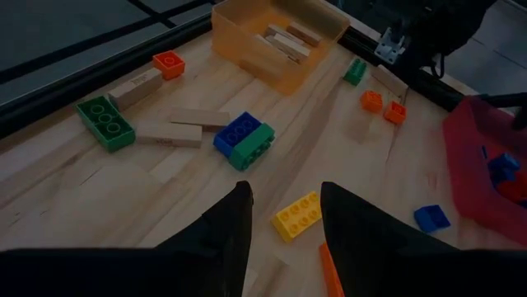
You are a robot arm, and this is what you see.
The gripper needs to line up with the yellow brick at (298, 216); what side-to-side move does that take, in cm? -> Roughly 2.7 cm right.
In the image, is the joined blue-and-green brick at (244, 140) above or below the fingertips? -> The joined blue-and-green brick at (244, 140) appears above the fingertips in the image.
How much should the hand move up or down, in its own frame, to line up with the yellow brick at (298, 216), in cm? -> It's 11.7 cm down in the gripper's frame.
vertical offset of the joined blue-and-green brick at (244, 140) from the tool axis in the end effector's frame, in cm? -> Move 4.4 cm down.
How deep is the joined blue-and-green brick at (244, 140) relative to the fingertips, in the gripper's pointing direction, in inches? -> It's 8.4 in.
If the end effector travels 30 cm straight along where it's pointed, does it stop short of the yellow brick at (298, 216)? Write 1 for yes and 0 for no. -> 0
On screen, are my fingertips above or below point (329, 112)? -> In the shot, the fingertips are below point (329, 112).
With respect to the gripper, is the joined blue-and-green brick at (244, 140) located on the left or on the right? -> The joined blue-and-green brick at (244, 140)? left.
